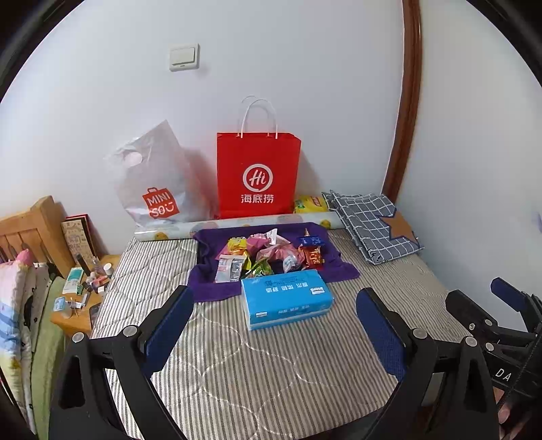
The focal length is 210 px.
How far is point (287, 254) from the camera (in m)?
0.459
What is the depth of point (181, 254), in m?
0.510
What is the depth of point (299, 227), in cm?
61.1
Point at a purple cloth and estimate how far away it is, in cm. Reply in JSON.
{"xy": [211, 240], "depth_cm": 55.0}
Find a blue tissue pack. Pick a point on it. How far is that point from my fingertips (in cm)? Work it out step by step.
Where the fingertips would meet: at (274, 285), depth ≈ 13.1 cm
Blue tissue pack: at (283, 298), depth ≈ 34.7 cm
Ahead = object depth − fingertip depth = 34.7 − 13.1 = 21.6 cm
Right of the fingertips ≈ 1.4 cm
Down from the fingertips ≈ 8.2 cm
Straight-line distance = √(ahead² + right² + down²) = √(21.6² + 1.4² + 8.2²) = 23.1 cm
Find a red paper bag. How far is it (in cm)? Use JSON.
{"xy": [256, 165], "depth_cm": 55.7}
